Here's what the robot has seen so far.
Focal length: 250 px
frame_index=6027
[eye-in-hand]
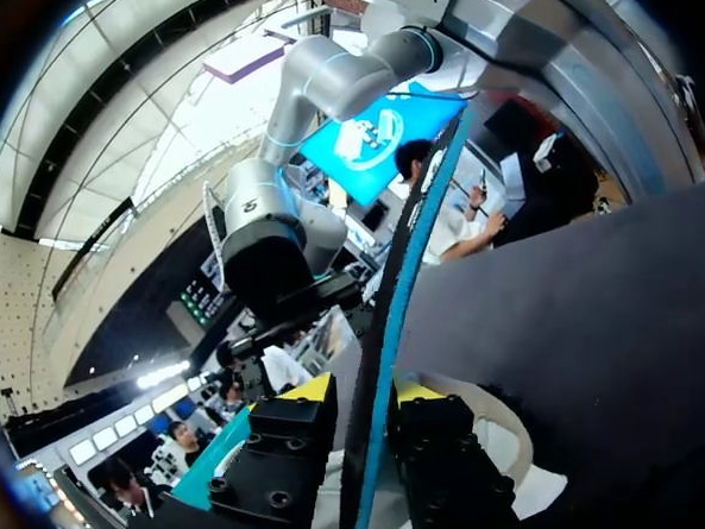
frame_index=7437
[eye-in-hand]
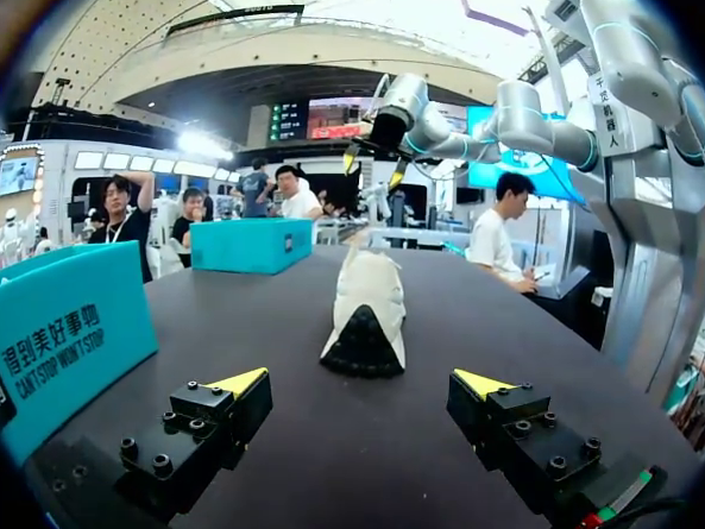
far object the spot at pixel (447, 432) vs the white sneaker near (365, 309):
white sneaker near (365, 309)
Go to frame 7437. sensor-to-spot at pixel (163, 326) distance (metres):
0.3
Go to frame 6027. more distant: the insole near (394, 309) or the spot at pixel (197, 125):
spot at pixel (197, 125)
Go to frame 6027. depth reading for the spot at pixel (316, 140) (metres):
1.6
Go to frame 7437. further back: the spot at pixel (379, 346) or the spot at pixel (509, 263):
spot at pixel (509, 263)
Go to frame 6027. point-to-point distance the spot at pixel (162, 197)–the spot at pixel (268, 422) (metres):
5.8
